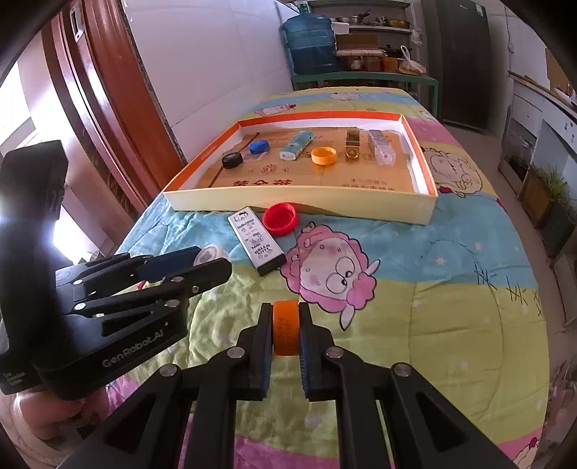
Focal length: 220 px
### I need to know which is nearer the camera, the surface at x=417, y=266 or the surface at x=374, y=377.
the surface at x=374, y=377

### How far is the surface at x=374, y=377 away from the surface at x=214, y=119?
approx. 22.9 inches

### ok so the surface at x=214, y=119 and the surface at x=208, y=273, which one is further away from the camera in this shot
the surface at x=214, y=119

